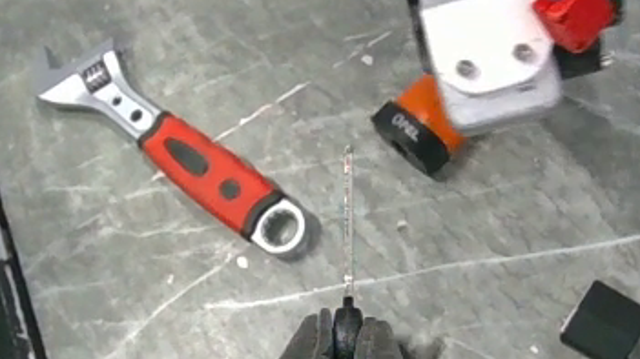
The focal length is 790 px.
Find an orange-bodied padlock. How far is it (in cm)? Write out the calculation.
Position in the image: (411, 123)
Opposite edges: (400, 98), (449, 161)
Size in the image = √((449 - 400)² + (161 - 98)²) = 80 px
Physical size ≈ 4.4 cm
Distance from the camera = focal length × physical size / size in the image = 790 × 4.4 / 80 = 43.5 cm
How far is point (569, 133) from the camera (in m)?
0.425
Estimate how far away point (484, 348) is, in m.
0.399
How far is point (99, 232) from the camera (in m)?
0.493
